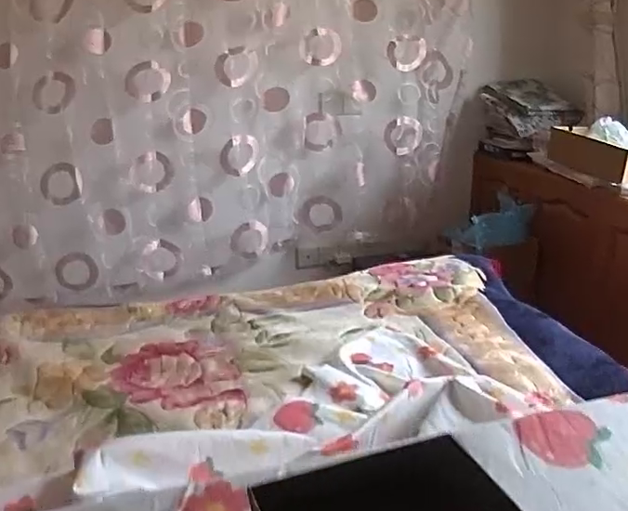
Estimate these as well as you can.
ok so the point at x=423, y=276 and the point at x=161, y=246, which one is further away from the camera in this shot
A) the point at x=423, y=276 B) the point at x=161, y=246
Answer: B
How far is the point at x=588, y=387 from me, looking through this camera?
A) 0.98 m B) 1.55 m C) 2.45 m
Answer: A
If I'm looking through this camera, how far away is the point at x=242, y=1?
A) 1.88 m B) 0.91 m
Answer: A
What's the camera depth reading for the point at x=61, y=75?
A) 0.85 m B) 0.40 m C) 1.77 m
Answer: C
Measure the straight-line distance from the point at x=28, y=242 to the point at x=61, y=75.
A) 0.59 m B) 1.13 m
Answer: A
I want to know how far the point at x=28, y=242 is from the camera.
A) 0.99 m B) 1.88 m C) 3.60 m D) 0.52 m
Answer: B
Please tell me the depth of the point at x=86, y=200 as seen from the camera.
A) 1.92 m B) 4.16 m C) 9.02 m
Answer: A
The point at x=423, y=276 and the point at x=86, y=200: distance?
A) 1.21 m B) 0.59 m C) 2.49 m
Answer: A
